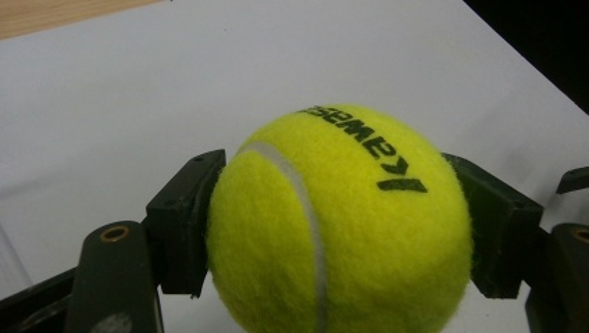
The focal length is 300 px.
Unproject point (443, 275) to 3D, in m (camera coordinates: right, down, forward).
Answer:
(0.031, 0.022, 0.061)

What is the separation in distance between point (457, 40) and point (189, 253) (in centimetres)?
44.4

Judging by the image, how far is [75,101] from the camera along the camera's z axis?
0.700ft

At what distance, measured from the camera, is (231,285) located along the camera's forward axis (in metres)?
0.069

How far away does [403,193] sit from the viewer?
0.060 meters

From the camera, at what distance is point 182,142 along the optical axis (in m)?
0.223

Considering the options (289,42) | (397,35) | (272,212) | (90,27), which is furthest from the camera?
(397,35)

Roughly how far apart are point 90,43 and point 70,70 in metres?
0.030

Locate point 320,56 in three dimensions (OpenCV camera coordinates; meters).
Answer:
(0.028, -0.112, 0.306)

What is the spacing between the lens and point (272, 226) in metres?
0.062

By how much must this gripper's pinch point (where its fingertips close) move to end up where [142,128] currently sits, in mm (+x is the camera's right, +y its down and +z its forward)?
(-121, -34, 107)

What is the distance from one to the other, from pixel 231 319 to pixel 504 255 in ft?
0.525

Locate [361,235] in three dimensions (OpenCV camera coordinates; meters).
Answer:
(0.013, 0.013, 0.057)

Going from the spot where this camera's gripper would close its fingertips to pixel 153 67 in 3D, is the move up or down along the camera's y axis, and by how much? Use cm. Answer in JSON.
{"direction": "up", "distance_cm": 8.7}

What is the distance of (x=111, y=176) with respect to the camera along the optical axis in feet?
0.653

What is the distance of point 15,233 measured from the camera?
6.75 inches

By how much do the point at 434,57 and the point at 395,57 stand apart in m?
0.060

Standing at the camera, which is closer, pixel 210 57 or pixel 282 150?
pixel 282 150

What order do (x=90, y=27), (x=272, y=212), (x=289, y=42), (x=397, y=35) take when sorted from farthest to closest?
1. (x=397, y=35)
2. (x=289, y=42)
3. (x=90, y=27)
4. (x=272, y=212)

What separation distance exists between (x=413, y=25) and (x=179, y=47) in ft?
0.947

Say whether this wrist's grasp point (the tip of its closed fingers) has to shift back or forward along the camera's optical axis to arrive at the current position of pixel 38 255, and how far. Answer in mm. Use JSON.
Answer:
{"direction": "forward", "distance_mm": 58}

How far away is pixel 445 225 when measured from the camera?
6.2cm

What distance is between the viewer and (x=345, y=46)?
32.5 centimetres

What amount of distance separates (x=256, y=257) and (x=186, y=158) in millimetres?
172

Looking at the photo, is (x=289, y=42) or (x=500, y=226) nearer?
(x=500, y=226)

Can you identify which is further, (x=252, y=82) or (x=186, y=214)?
(x=252, y=82)

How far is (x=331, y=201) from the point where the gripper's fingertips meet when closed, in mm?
54
